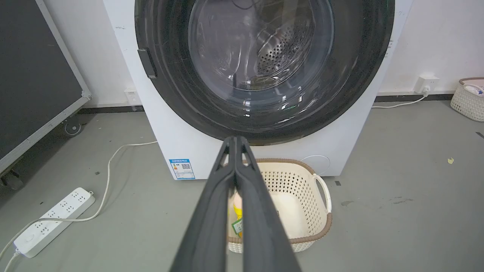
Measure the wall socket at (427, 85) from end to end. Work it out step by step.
True size ≈ 10.6 cm
Edges: (417, 80), (434, 89)
Size in the image = √((434 - 417)² + (89 - 80)²) = 19 px
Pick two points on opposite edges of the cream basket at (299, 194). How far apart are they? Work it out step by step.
True size ≈ 23.3 cm
Edges: (285, 159), (318, 238)
Size in the image = √((318 - 285)² + (238 - 159)²) = 86 px
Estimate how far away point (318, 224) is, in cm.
46.7
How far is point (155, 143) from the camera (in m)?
0.887
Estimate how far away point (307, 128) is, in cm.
46.3
